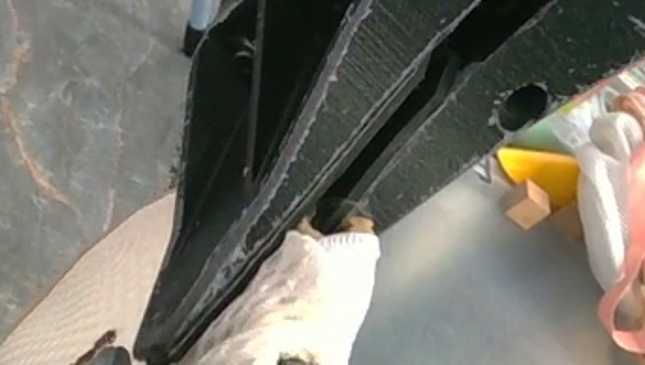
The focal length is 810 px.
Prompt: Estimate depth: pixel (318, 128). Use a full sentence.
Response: The camera sees pixel (318, 128) at a depth of 14.3 cm.

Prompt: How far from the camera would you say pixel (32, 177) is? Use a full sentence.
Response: The z-distance from the camera to pixel (32, 177) is 43.9 cm.

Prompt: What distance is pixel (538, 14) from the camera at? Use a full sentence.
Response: Looking through the camera, pixel (538, 14) is about 14.3 cm away.

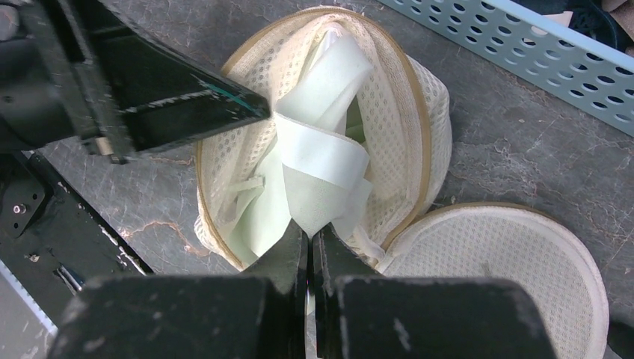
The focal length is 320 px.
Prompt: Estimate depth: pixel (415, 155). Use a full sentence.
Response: The camera sees pixel (415, 155) at a depth of 17.0 cm.

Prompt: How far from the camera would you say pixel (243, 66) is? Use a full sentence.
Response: The z-distance from the camera to pixel (243, 66) is 18.3 cm.

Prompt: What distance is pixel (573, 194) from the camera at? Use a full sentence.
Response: Looking through the camera, pixel (573, 194) is about 22.4 cm away.

